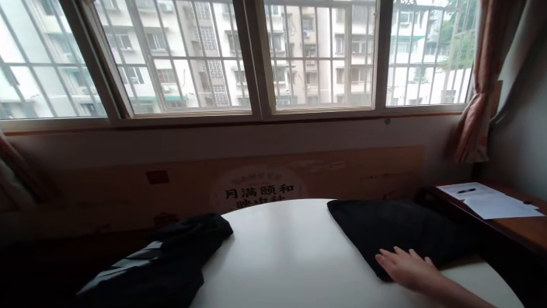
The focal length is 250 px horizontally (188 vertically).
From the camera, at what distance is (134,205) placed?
1600mm

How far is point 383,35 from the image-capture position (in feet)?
4.389

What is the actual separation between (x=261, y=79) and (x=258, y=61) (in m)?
0.115

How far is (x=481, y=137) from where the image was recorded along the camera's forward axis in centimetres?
143.0

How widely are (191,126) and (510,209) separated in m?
1.780

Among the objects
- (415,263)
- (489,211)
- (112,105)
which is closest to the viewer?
(415,263)

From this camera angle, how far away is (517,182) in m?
1.257

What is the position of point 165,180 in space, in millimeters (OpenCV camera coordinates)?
(-609, 212, 1590)

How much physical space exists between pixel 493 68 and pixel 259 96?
1.408 metres

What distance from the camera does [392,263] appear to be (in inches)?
16.58

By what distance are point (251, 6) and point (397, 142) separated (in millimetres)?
1295

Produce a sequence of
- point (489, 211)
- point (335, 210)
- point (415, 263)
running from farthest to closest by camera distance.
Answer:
1. point (489, 211)
2. point (335, 210)
3. point (415, 263)

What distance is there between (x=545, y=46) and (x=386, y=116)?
924 millimetres

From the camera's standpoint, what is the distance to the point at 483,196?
120.0 centimetres

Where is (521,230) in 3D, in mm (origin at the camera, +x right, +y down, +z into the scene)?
(1051, 431, 860)

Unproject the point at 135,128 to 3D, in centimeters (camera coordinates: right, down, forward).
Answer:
(-70.3, -17.1, 148.3)

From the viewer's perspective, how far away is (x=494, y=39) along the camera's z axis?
49.19 inches

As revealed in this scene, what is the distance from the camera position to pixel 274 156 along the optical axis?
1.547 meters

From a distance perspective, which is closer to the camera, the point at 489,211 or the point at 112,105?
the point at 489,211

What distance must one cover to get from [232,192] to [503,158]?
5.852 ft

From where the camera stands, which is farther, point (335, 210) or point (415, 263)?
point (335, 210)

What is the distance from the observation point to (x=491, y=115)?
54.70 inches
